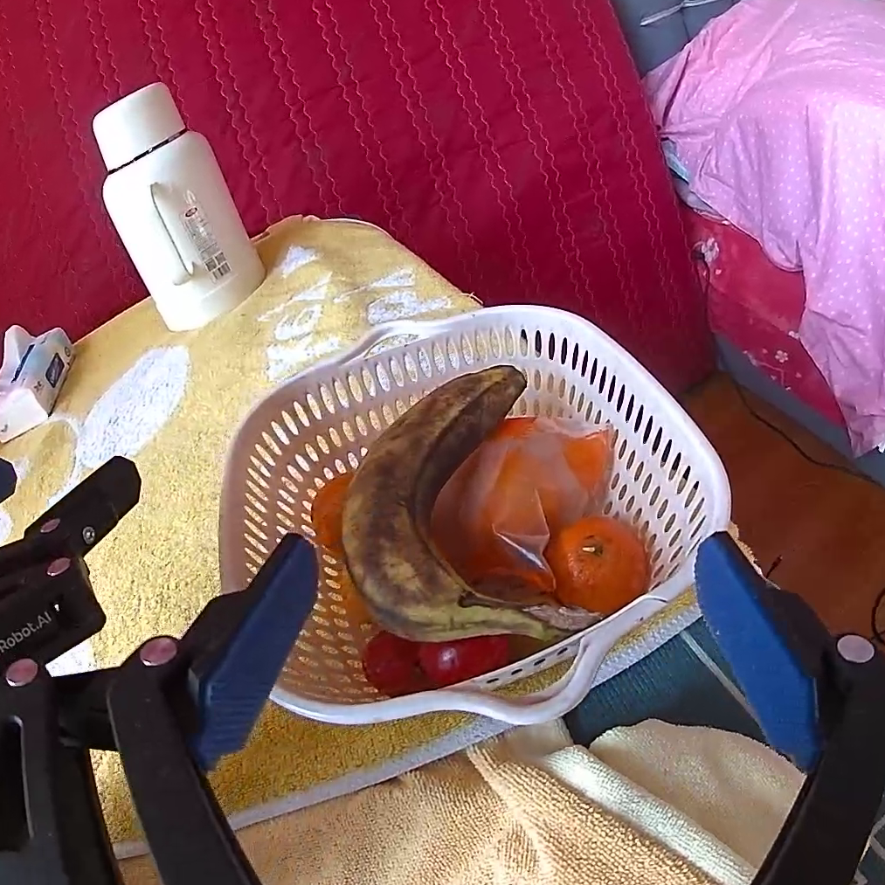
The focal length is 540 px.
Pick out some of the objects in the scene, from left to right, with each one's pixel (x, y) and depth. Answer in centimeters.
white thermos: [167, 197], 39.0 cm
orange fruit: [327, 507], 21.6 cm
orange fruit: [354, 606], 20.6 cm
brown banana: [392, 560], 15.7 cm
orange fruit: [509, 535], 18.5 cm
orange fruit: [514, 427], 21.3 cm
orange fruit: [590, 456], 21.3 cm
orange fruit: [598, 563], 18.0 cm
white plastic basket: [667, 481], 18.7 cm
red mattress: [757, 305], 101.8 cm

